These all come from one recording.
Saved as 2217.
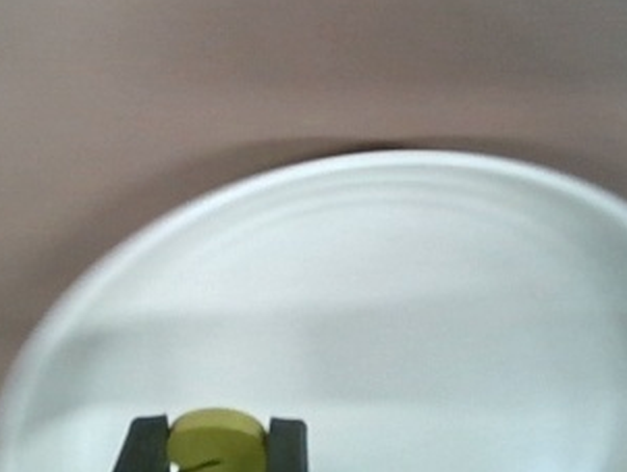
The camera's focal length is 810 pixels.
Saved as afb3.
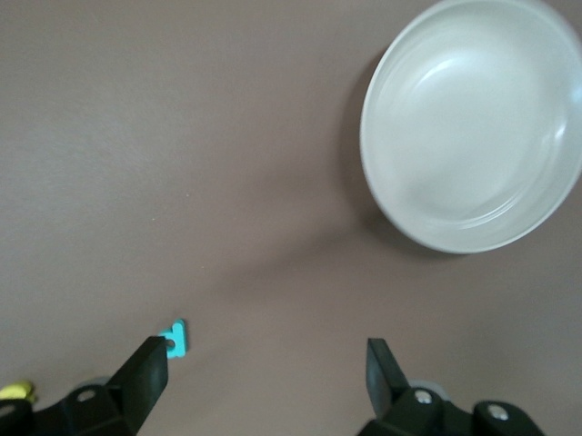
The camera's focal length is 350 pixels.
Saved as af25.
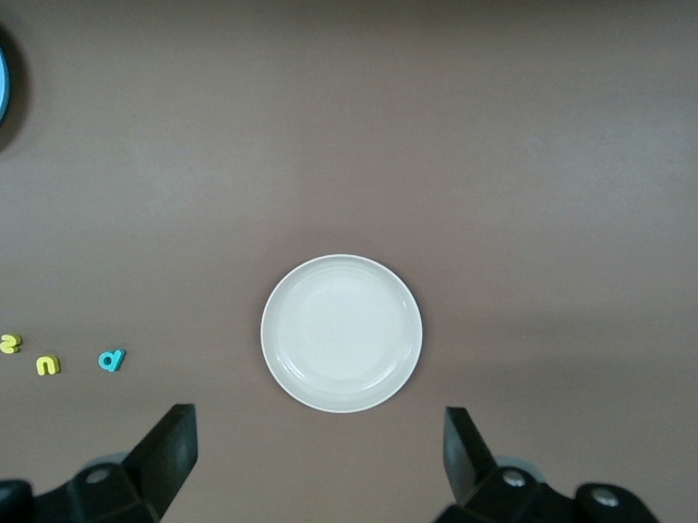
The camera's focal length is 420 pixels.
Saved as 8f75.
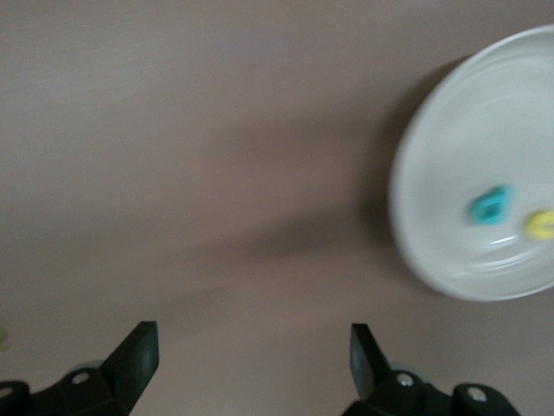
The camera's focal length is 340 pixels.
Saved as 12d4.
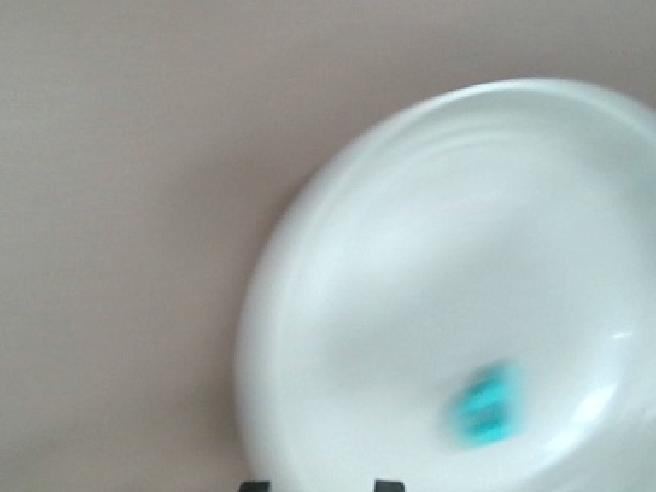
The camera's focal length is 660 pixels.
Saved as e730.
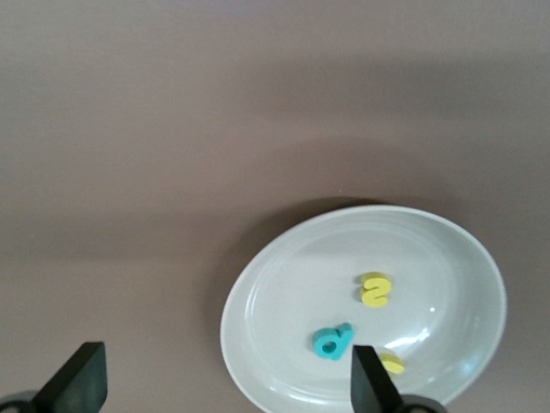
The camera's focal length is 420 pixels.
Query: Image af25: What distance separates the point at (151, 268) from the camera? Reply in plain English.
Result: The camera is 54.0 cm from the point at (151, 268).
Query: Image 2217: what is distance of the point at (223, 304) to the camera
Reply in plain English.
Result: It's about 20.3 cm away.
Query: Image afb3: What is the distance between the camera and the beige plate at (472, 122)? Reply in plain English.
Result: Estimated at 29.1 cm.
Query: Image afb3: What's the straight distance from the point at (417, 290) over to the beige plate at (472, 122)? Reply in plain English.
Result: roughly 15.3 cm
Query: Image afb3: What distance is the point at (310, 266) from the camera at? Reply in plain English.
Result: It's 30.4 cm away.
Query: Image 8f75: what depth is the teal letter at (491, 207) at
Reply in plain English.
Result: About 26.2 cm from the camera.
